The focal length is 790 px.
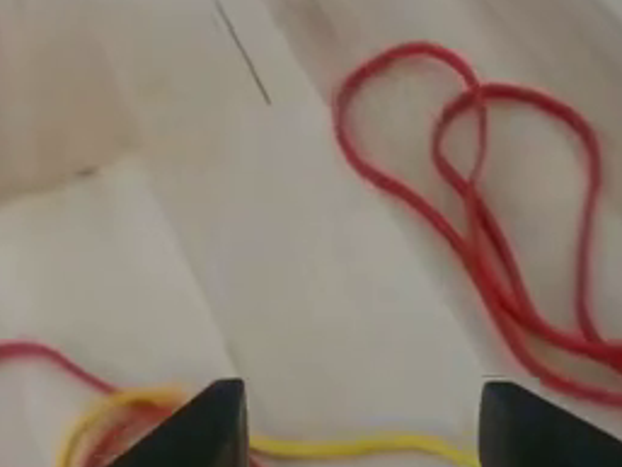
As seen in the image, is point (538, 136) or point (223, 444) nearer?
point (223, 444)

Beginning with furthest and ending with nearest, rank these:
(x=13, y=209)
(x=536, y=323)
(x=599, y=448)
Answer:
1. (x=13, y=209)
2. (x=536, y=323)
3. (x=599, y=448)

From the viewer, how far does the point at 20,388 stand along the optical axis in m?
0.16

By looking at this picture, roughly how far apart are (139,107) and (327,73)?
4.7 cm

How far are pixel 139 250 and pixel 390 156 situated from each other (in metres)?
0.06

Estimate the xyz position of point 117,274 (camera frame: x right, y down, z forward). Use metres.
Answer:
(-0.043, 0.009, 0.173)

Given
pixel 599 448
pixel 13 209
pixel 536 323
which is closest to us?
pixel 599 448

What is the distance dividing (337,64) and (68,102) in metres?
0.07

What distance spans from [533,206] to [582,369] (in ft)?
0.12

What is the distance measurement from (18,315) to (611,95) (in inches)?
5.73

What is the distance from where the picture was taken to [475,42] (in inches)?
7.83

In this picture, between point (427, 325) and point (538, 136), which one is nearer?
point (427, 325)

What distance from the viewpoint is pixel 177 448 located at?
8.1cm

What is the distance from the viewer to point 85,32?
20.7cm

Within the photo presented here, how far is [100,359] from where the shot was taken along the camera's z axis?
16.4 centimetres

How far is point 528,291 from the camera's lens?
166mm

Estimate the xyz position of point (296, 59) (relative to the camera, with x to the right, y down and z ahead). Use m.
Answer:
(-0.004, -0.043, 0.199)

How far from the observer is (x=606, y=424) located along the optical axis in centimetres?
15.2

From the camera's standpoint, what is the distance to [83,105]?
0.643ft

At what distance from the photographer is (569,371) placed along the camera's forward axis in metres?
0.16

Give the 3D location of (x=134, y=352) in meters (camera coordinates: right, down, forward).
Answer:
(-0.037, 0.025, 0.164)

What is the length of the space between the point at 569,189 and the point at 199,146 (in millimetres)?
86

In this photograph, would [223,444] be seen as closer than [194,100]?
Yes
